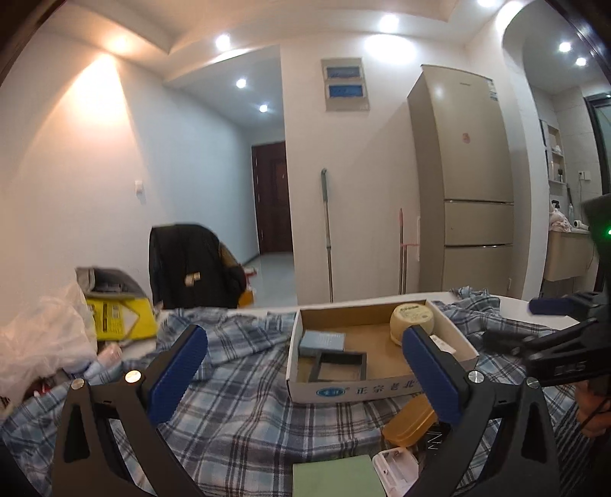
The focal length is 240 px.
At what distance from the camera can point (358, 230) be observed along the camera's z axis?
5.390 feet

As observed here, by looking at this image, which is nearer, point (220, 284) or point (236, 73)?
point (220, 284)

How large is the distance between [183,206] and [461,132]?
2.543 metres

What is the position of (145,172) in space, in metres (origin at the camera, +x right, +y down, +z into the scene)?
(-1.424, -0.759, 1.629)

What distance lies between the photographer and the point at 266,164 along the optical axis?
4.263 meters

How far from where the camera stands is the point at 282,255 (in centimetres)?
444.6

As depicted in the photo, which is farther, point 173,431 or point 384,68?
point 384,68

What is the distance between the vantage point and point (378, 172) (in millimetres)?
1536

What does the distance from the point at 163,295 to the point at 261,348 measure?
49.20 inches

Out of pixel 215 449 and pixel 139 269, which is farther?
pixel 139 269

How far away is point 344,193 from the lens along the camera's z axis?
160.8cm

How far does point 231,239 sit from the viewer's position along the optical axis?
3424mm

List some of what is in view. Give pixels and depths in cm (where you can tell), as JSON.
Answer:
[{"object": "yellow package", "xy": [118, 317], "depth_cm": 38.8}, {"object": "black coat", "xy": [191, 264], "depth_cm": 134.1}, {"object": "box", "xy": [328, 390], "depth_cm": 22.9}, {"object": "clear plastic bag", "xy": [42, 337]}]

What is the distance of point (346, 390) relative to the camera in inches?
8.97

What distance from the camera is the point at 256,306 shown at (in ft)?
7.623

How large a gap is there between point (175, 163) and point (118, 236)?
108.4 cm

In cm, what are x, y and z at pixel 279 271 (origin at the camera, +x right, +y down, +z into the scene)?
(-39.0, 20.1, 348.9)

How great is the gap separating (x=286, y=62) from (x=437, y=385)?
2127 millimetres
